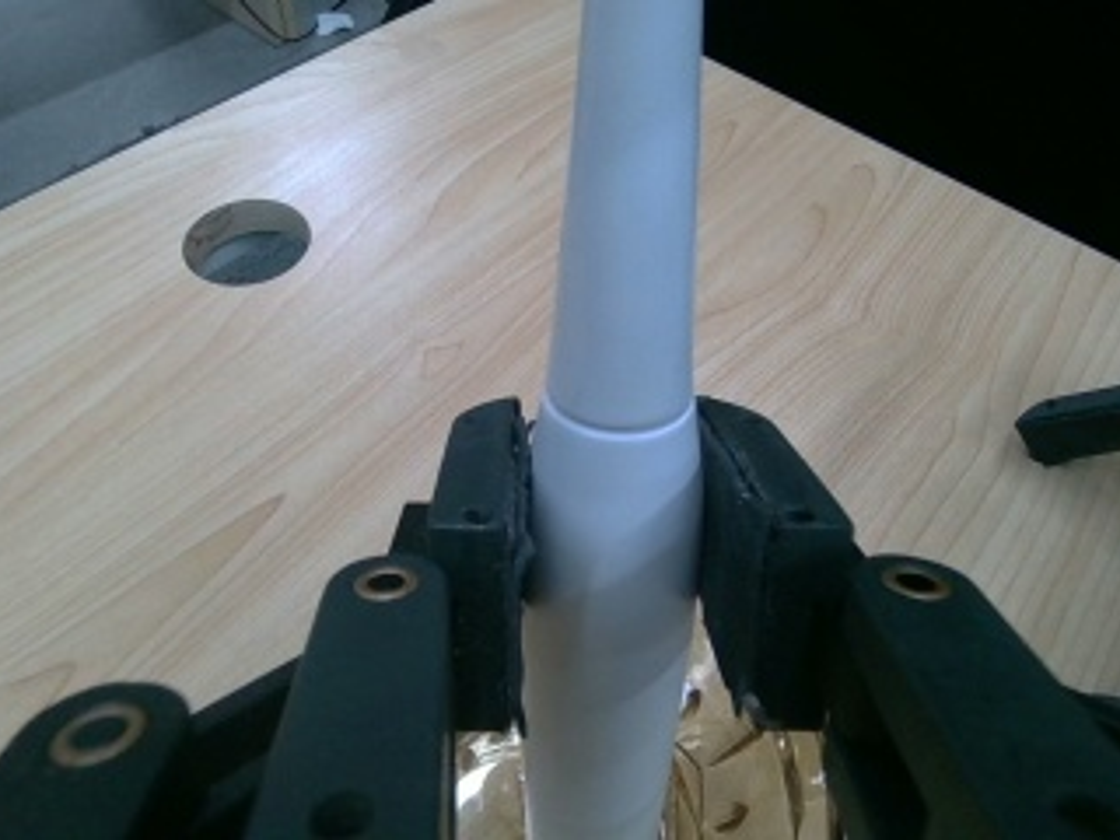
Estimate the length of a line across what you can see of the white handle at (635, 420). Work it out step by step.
True size: about 1.9 cm
Opposite edges: (541, 417), (698, 423)
Size in pixels = sqrt((698 - 541)^2 + (423 - 417)^2) = 157 px
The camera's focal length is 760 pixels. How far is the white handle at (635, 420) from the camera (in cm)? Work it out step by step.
Depth = focal length * true size / size in pixels = 760 * 1.9 / 157 = 9.2 cm
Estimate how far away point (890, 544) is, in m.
0.24
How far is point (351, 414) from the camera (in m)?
0.26
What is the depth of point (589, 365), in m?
0.08
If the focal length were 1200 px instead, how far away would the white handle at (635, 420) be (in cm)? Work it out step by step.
Depth = focal length * true size / size in pixels = 1200 * 1.9 / 157 = 14.5 cm
